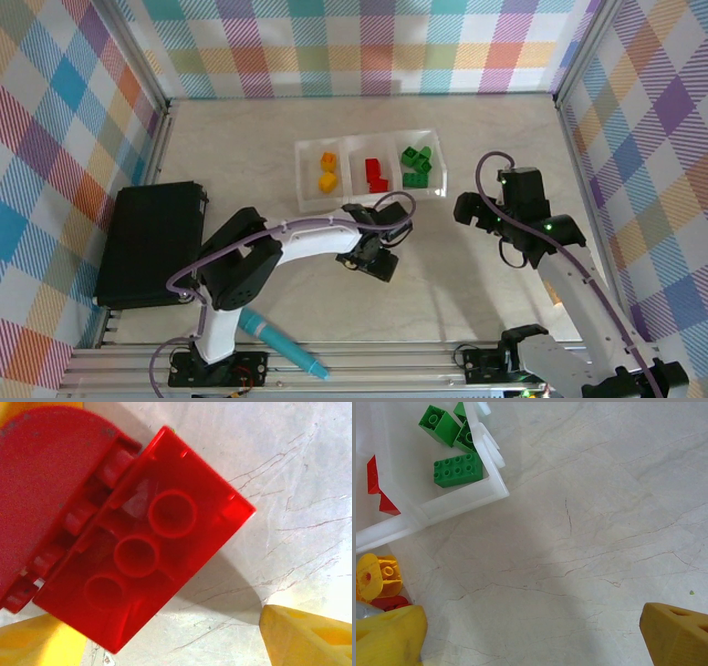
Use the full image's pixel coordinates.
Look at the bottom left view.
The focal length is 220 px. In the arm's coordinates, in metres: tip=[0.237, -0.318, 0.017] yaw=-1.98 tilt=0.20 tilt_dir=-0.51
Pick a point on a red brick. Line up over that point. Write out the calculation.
Red brick: pixel (159, 555)
Spot straight below the gripper: (174, 616)
Gap right in the image: about -0.005 m
Gap up in the image: about 0.036 m
Image right, in the arm's axes = (cos(yaw), sin(yaw)) = (cos(-1.98), sin(-1.98)) = (-0.398, -0.917)
Image up, in the arm's axes = (-sin(yaw), cos(yaw)) = (0.917, -0.398)
Move = gap right * image right + gap up * image up = -0.005 * (-0.398, -0.917) + 0.036 * (0.917, -0.398) = (0.035, -0.010) m
Goal = tip + move = (0.237, -0.318) + (0.035, -0.010) = (0.272, -0.328) m
Distance to move = sqrt(0.035^2 + (-0.010)^2) = 0.036 m
Lined up before the move (within 0.02 m)? 0.036 >= 0.02, so no
